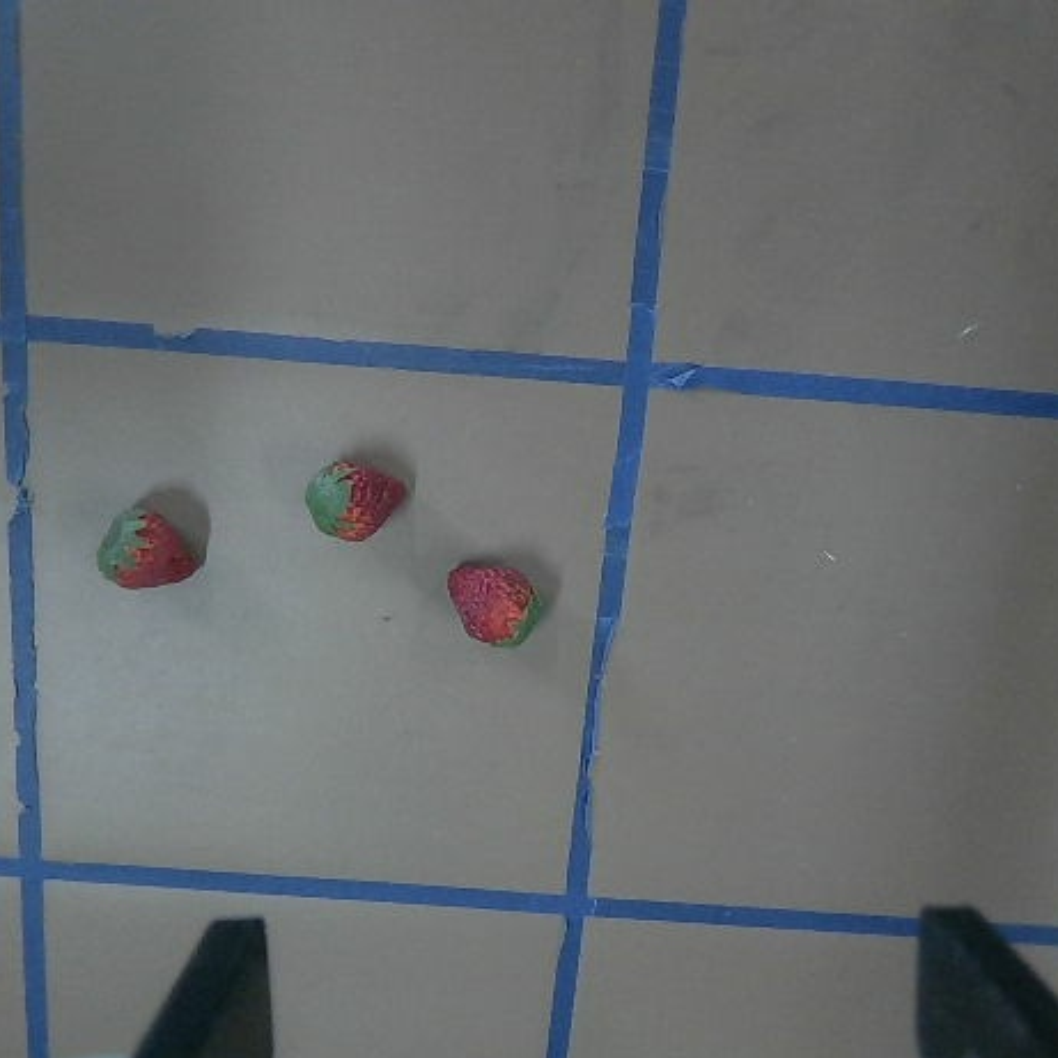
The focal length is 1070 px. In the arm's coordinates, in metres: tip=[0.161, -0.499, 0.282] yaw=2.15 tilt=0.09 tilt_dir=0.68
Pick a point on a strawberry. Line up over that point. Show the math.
Strawberry: pixel (499, 607)
Spot straight below the gripper: (534, 563)
Error right in the image: about -0.015 m
Error up in the image: about -0.012 m
Image right, in the arm's axes = (cos(yaw), sin(yaw)) = (cos(2.15), sin(2.15)) = (-0.547, 0.837)
Image up, in the arm's axes = (-sin(yaw), cos(yaw)) = (-0.837, -0.547)
Move = error right * image right + error up * image up = -0.015 * (-0.547, 0.837) + (-0.012) * (-0.837, -0.547) = (0.018, -0.006) m
Goal = tip + move = (0.161, -0.499) + (0.018, -0.006) = (0.179, -0.505) m
Length of the move = sqrt(0.018^2 + (-0.006)^2) = 0.019 m
Already lined up (within 0.02 m)? 0.019 < 0.02, so yes
